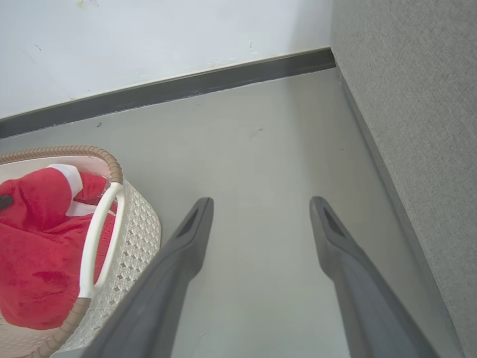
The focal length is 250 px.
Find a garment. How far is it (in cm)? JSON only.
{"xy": [21, 246], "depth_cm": 23.6}
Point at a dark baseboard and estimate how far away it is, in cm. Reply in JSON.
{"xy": [306, 62], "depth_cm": 50.9}
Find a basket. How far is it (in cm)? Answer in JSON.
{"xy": [89, 158], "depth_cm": 30.7}
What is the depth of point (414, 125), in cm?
21.1
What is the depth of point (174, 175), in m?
0.460
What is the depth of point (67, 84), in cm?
49.6
